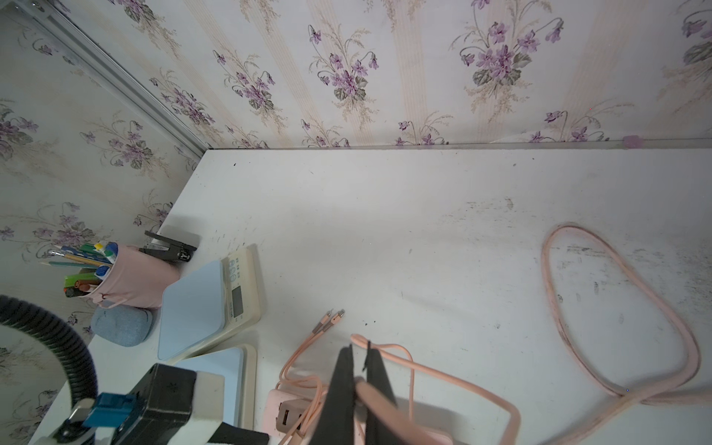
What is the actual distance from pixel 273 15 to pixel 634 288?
576 mm

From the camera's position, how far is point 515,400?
0.269 metres

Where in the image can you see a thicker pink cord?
(551, 300)

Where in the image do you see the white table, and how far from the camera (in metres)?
(385, 231), 0.411 metres

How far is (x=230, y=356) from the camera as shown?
36.1 centimetres

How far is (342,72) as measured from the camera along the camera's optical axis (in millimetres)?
421

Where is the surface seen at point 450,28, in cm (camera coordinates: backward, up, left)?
(-32.9, 23.7, -12.1)

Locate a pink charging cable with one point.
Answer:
[461, 386]

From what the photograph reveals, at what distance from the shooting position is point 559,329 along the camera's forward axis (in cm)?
28.1

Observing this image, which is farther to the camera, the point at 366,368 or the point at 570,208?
the point at 570,208

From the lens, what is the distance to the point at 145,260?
46.6 centimetres

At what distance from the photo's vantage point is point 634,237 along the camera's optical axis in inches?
11.81

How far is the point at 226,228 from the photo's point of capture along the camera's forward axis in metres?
0.537

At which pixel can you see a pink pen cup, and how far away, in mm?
[135, 286], 446 mm

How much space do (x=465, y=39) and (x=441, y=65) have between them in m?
0.042

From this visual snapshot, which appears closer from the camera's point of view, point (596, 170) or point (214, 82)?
point (596, 170)

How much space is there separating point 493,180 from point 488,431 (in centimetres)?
30.4

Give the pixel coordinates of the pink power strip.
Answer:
[281,412]

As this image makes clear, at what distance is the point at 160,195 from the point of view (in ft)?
2.201

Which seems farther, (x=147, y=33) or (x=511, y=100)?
(x=147, y=33)

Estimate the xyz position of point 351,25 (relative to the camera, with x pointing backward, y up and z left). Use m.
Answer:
(-0.359, 0.263, 0.010)

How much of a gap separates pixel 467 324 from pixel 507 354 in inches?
1.92
